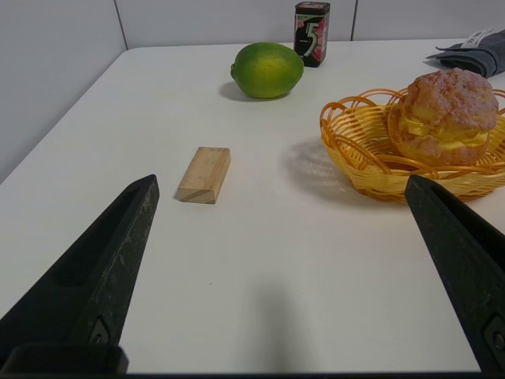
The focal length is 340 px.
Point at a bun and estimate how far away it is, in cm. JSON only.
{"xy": [442, 117], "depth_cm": 23.7}
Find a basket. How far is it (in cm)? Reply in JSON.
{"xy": [353, 117], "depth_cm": 29.6}
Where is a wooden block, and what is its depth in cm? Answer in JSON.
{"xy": [199, 187], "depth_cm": 27.3}
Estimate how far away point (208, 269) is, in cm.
23.3
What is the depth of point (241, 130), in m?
0.371
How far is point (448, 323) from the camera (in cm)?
19.6
